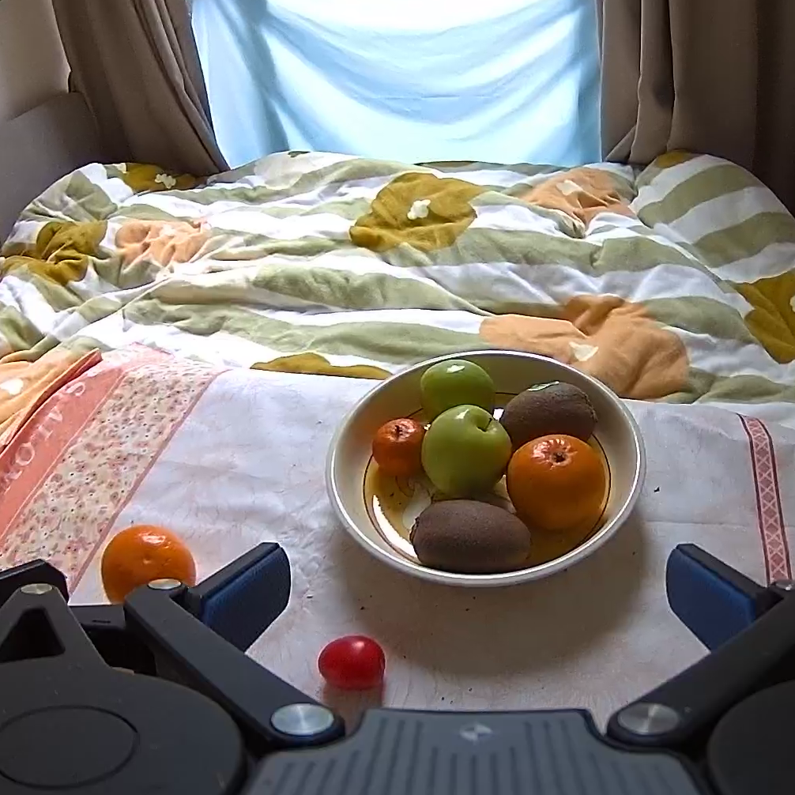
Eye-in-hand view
Suppose the robot wants the large orange at (559, 477) to leave its view as fast as possible. Should it rotate the camera left or right? Left.
Trimming the image upward from its lower edge, which of the small red tomato at (352, 663) or the large orange at (559, 477) is the first to be trimmed off? The small red tomato.
In image coordinates where x increases rightward, what sign, negative or positive, does the horizontal displacement from the small red tomato at (352, 663) to the large orange at (559, 477) have? Positive.
